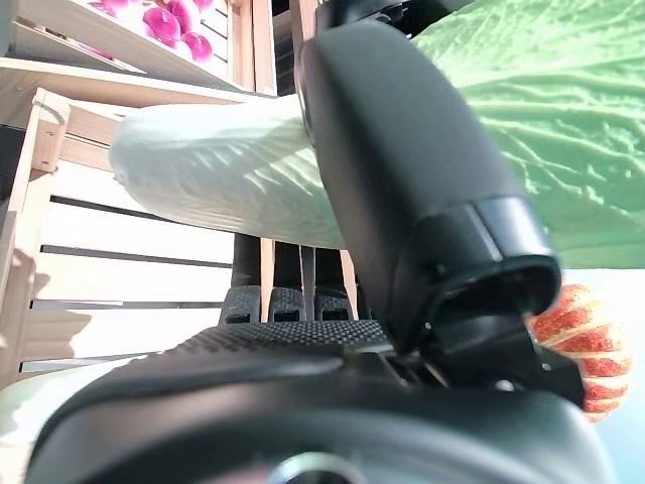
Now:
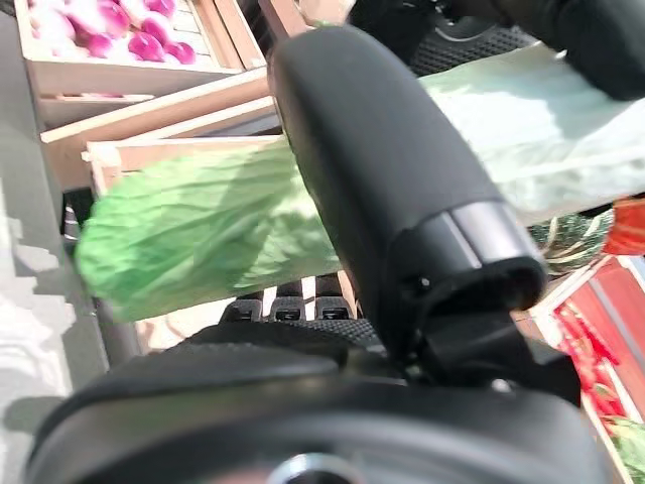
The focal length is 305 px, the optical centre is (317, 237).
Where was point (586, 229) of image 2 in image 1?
hidden
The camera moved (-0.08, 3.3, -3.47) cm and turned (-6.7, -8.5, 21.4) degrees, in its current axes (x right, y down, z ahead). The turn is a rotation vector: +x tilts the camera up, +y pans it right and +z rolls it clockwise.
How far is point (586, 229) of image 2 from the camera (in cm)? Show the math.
In image 1: hidden, so can't triangulate
Depth by eye ≈ 38.3 cm
